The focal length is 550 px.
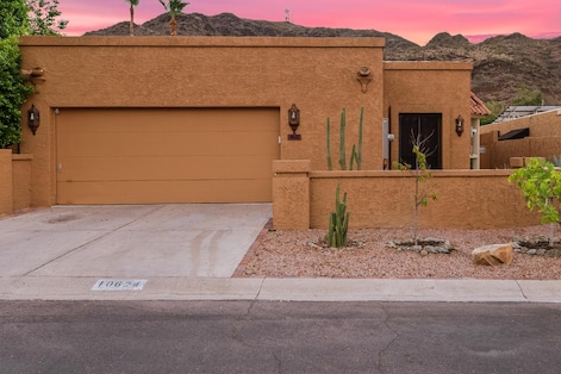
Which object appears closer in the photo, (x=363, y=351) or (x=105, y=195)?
(x=363, y=351)

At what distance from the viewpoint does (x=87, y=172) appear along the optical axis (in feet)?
48.1

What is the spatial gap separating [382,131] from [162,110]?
5.89m

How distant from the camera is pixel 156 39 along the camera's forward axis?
14.1 meters

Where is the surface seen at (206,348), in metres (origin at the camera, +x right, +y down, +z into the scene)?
(-0.66, 1.44, 5.03)

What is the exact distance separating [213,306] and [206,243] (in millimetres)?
3274

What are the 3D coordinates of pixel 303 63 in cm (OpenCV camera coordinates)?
(59, -323, 1429)

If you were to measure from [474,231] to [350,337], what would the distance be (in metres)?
5.97

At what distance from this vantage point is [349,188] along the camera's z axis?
35.6 ft

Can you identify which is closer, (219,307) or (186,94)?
(219,307)

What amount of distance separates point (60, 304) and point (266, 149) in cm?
877

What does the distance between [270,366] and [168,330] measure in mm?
1362

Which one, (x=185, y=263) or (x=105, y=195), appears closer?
(x=185, y=263)

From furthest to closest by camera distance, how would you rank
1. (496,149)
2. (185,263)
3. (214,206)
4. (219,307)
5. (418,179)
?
(496,149)
(214,206)
(418,179)
(185,263)
(219,307)

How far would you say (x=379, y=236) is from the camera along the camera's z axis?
395 inches

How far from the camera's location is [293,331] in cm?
545

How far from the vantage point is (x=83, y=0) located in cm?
3122

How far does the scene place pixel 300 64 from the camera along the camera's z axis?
46.9 feet

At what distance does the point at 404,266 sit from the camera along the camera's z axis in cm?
788

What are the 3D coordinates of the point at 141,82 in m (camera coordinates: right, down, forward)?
(-3.61, -2.70, 14.26)

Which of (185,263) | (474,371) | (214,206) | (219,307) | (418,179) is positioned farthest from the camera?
(214,206)

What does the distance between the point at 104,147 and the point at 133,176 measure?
1106mm

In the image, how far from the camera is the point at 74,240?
393 inches
